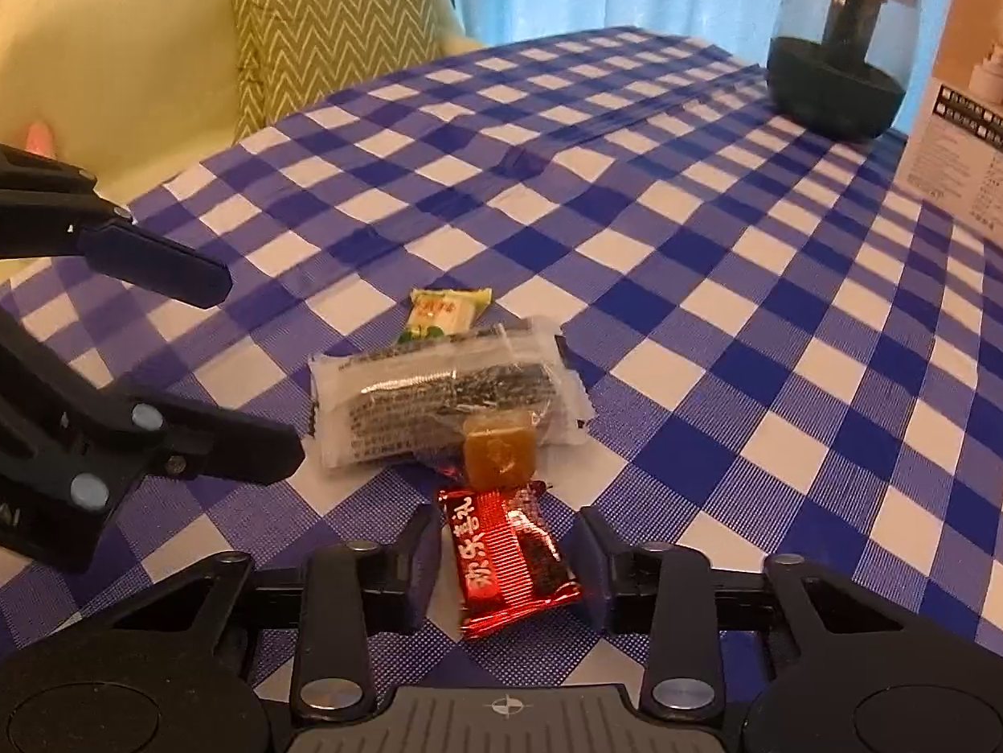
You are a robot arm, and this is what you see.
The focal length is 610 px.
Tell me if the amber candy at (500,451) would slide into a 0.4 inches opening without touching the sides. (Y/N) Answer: N
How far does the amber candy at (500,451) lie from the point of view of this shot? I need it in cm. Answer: ~16.9 centimeters
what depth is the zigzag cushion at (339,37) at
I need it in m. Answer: ~0.963 meters
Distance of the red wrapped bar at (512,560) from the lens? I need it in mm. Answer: ~153 millimeters
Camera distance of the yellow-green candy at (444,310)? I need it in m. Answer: ~0.222 meters
